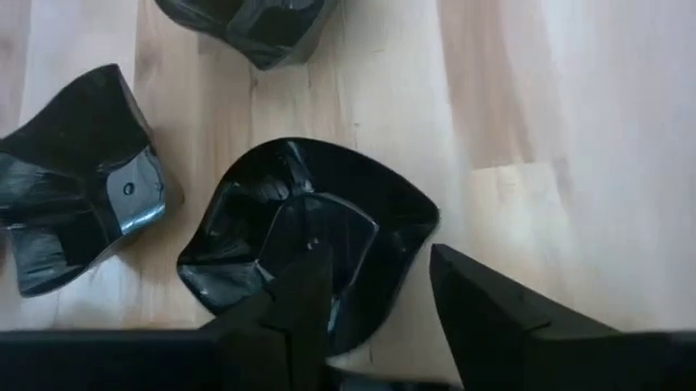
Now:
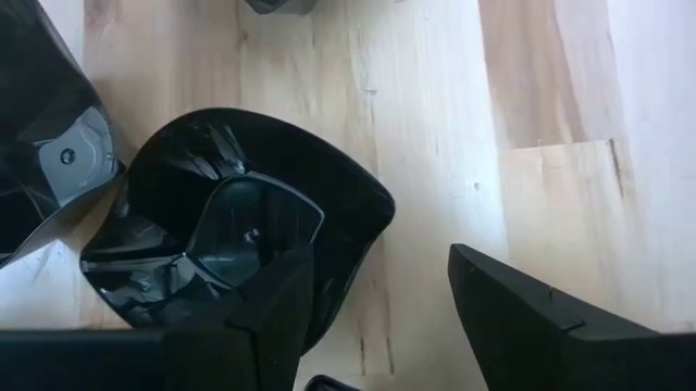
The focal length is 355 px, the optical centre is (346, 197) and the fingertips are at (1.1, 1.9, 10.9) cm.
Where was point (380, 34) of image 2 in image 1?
[362, 76]
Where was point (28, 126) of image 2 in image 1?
[104, 161]
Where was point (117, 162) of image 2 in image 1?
[166, 194]
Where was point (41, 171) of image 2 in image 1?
[108, 199]
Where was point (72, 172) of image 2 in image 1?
[131, 201]
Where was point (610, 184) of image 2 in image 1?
[555, 198]
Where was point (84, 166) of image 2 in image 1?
[140, 197]
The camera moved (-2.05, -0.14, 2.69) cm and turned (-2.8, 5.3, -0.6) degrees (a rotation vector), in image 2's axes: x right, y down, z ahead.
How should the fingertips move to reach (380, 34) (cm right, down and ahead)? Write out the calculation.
Match in image 1: (362, 76)
Lens distortion: small
Corrected for the turn = (362, 76) rotated by (2.8, -5.3, 0.6) degrees = (331, 56)
Parallax in x = 331 − 380 = -49 px
Pixels from centre = 331 − 346 = -15 px
Depth = (focal length × move right − pixels from centre × move ahead) / parallax = (355 × (-2.05) − (-15) × 2.69) / (-49) = (-727.75 − (-40.35)) / (-49) = -687.4 / (-49) = 14.0 cm
Right of the camera = (x − centre x) × depth / focal length = (380 − 346) × 14.0 / 355 = 1.3 cm
Down from the camera = (y − centre y) × depth / focal length = (34 − 197) × 14.0 / 355 = -6.4 cm
From the fingertips = (right, down, depth) − fingertips = (1.3, -6.4, 14.0) − (1.1, 1.9, 10.9) = (0.2, -8.3, 3.1) cm
Between the fingers? no
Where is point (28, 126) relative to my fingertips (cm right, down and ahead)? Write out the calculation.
Match in image 1: (104, 161)
Lens distortion: small, but the parallax is too slight for a reliable depth
Estimated depth ≈ 11.9 cm
Right of the camera = (x − centre x) × depth / focal length = (28 − 346) × 11.9 / 355 = -10.7 cm
Down from the camera = (y − centre y) × depth / focal length = (126 − 197) × 11.9 / 355 = -2.4 cm
From the fingertips = (right, down, depth) − fingertips = (-10.7, -2.4, 11.9) − (1.1, 1.9, 10.9) = (-11.8, -4.3, 1.0) cm
Between the fingers? no
